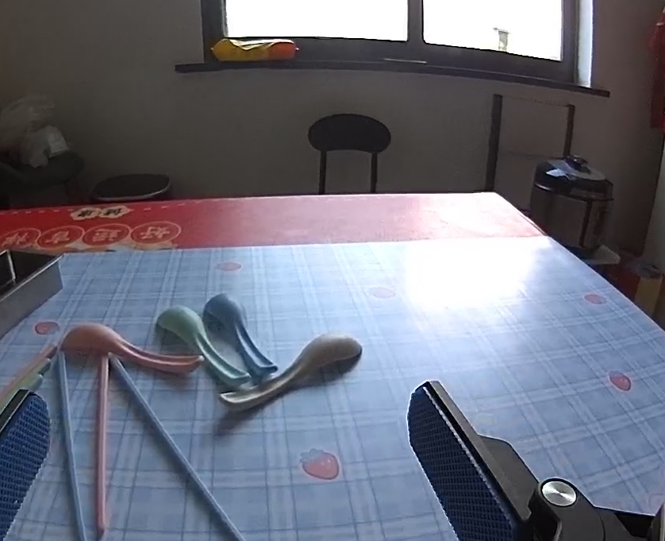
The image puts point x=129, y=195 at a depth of 125.1 centimetres.
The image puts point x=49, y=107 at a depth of 112.9 centimetres.
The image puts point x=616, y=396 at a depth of 37.8 centimetres.
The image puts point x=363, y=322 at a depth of 47.8 centimetres.
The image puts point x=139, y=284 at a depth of 52.1 centimetres.
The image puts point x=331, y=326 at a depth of 46.8 centimetres.
